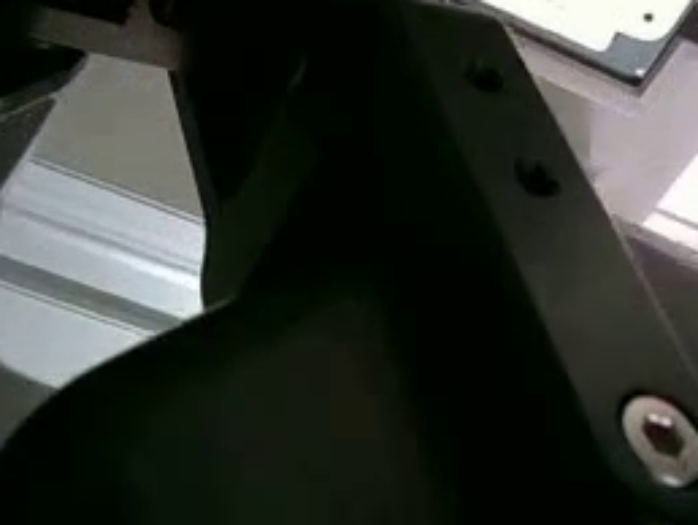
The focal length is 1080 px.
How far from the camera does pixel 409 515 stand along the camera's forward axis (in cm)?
6.8

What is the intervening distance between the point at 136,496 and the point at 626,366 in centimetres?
3.1

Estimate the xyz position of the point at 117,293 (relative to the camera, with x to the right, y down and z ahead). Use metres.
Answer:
(-0.049, 0.006, 0.249)

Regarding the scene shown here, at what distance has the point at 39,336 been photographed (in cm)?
26.3

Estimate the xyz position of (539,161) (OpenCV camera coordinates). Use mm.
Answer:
(15, -8, 83)

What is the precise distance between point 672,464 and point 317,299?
27 millimetres

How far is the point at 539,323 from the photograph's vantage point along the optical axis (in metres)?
0.071

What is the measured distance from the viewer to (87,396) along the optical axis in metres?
0.068

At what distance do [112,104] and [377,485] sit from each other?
0.147m

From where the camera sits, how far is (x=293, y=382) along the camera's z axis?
0.072m

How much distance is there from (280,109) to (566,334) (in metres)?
0.044

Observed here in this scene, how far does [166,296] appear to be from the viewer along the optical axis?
0.811ft

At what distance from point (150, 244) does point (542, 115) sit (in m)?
0.159

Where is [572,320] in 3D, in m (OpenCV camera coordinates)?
(0.015, 0.004, 0.072)

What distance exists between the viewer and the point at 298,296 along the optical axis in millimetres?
78

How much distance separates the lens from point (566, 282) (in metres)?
0.074

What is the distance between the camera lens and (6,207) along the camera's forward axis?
0.768 feet
